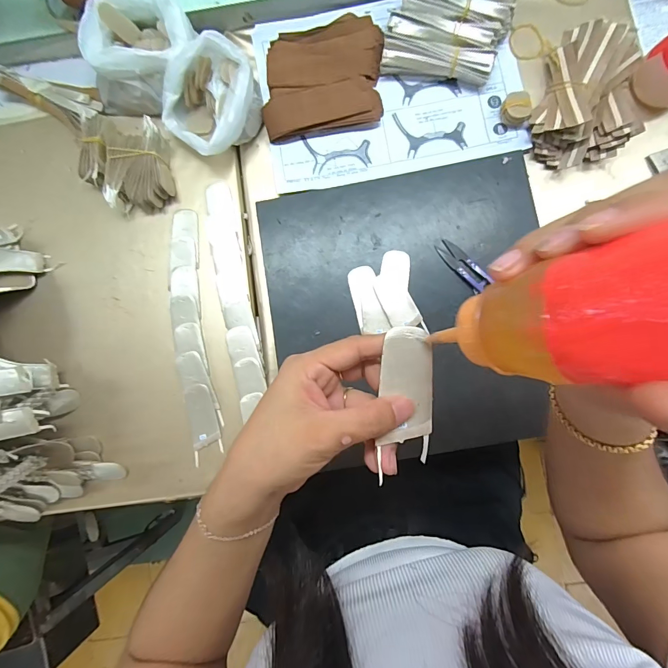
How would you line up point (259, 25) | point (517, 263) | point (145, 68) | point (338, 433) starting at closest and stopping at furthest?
1. point (517, 263)
2. point (338, 433)
3. point (145, 68)
4. point (259, 25)

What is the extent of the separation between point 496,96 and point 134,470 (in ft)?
1.959

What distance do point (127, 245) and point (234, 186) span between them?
14.3cm

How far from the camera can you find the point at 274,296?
0.407 meters

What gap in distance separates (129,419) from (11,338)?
17.7cm

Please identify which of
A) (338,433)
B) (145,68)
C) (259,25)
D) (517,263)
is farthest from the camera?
(259,25)

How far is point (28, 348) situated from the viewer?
0.435 meters

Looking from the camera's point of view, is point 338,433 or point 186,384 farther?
point 186,384

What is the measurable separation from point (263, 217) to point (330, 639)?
1.224ft

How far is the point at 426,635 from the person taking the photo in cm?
20.8

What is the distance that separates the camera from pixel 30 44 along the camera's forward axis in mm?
438

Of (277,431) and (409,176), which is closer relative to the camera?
(277,431)

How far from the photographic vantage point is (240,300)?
425 mm

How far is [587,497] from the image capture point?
27.1 cm

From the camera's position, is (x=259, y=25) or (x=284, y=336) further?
(x=259, y=25)

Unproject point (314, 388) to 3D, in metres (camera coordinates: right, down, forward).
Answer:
(-0.011, 0.032, 0.220)

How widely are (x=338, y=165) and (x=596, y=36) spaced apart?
301 millimetres

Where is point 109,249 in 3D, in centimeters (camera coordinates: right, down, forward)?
(-26.4, -10.0, 43.5)

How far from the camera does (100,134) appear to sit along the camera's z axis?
1.378ft

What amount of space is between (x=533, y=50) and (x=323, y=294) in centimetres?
38.1

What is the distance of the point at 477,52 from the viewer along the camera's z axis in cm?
41.3

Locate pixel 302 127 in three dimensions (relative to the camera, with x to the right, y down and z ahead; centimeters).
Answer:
(-3.6, -23.7, 42.5)

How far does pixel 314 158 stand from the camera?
44.0 cm
